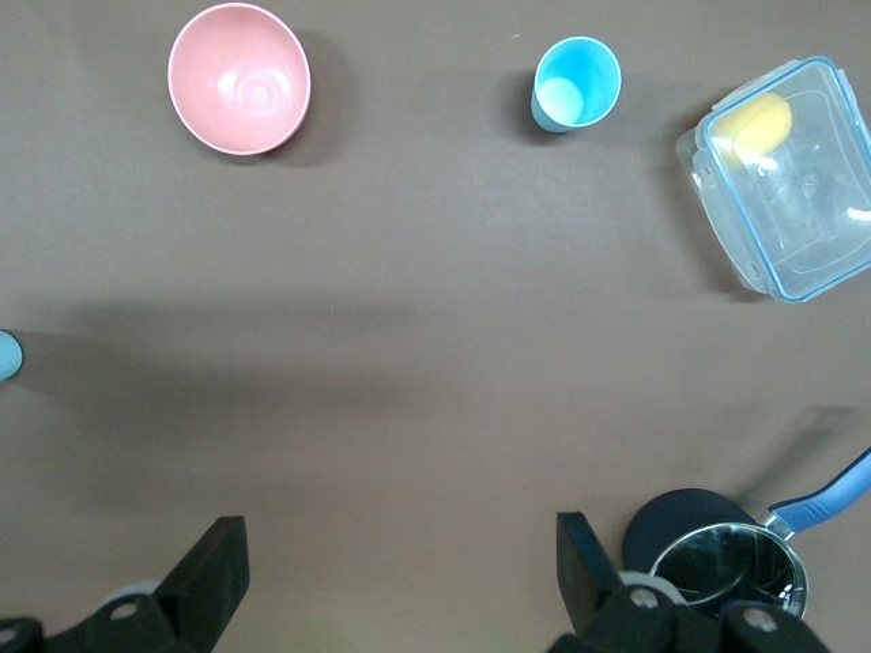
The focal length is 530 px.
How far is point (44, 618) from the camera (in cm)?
65.1
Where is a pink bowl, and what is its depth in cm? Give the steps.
Location: (240, 78)
Edges: (168, 78), (309, 78)
Span in pixels = 309 − 168 = 141 px
Physical span ≈ 13.2 cm
Depth = focal length × physical span ÷ span in pixels = 530 × 13.2 ÷ 141 = 49.6 cm
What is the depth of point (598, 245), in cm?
56.6
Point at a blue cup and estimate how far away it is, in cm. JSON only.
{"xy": [579, 80], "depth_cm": 52.7}
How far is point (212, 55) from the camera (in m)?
0.509
